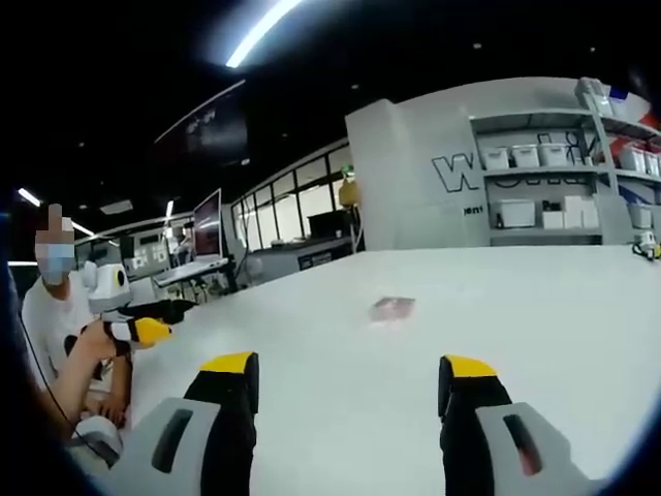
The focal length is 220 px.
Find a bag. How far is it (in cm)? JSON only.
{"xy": [391, 309], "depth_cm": 38.6}
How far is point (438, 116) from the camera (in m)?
2.195
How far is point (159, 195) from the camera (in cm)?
69.2
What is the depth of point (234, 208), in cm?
529.8
